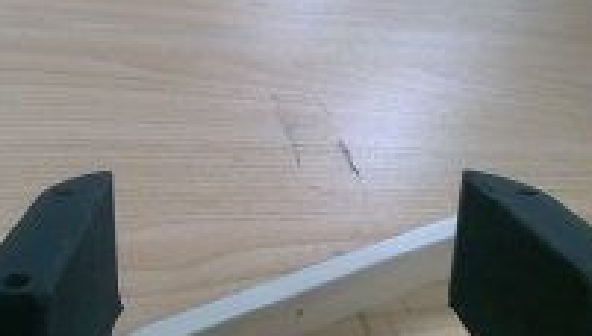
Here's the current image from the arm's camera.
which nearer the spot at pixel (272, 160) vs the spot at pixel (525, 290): spot at pixel (525, 290)
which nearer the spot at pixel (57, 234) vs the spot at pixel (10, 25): spot at pixel (57, 234)
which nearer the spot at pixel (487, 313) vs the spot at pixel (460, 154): spot at pixel (487, 313)
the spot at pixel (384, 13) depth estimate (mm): 355
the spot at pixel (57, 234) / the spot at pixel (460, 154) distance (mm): 217
